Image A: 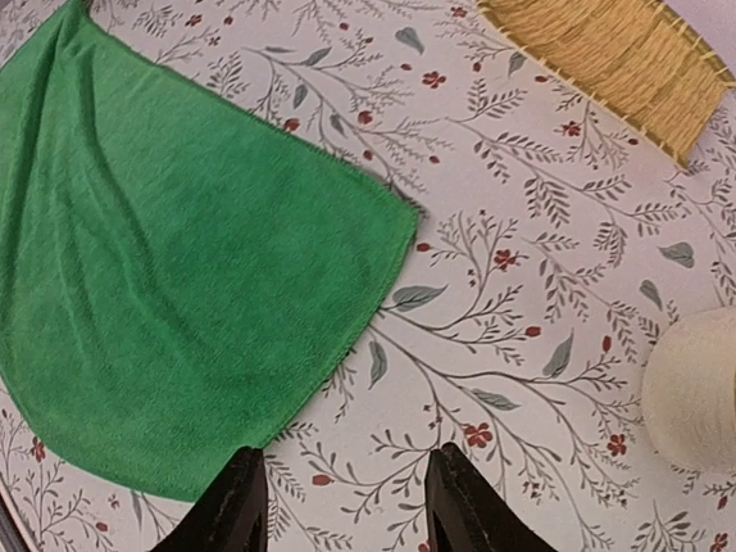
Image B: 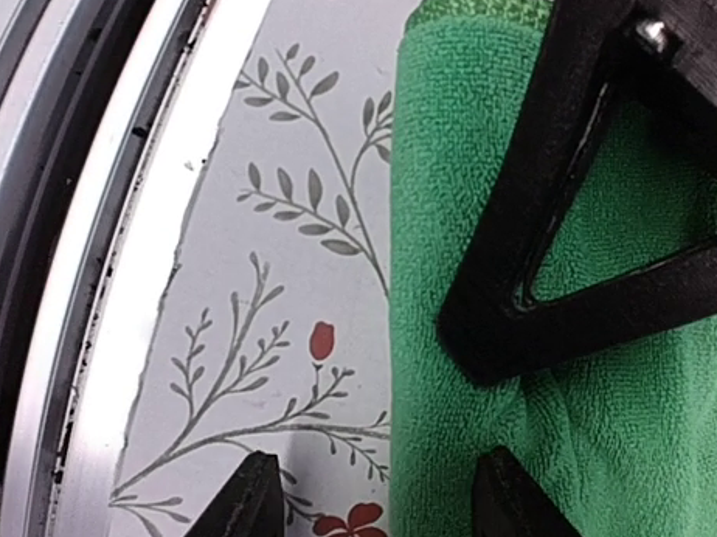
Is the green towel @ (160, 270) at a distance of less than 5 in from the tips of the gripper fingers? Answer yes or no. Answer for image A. no
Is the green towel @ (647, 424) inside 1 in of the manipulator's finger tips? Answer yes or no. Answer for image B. no
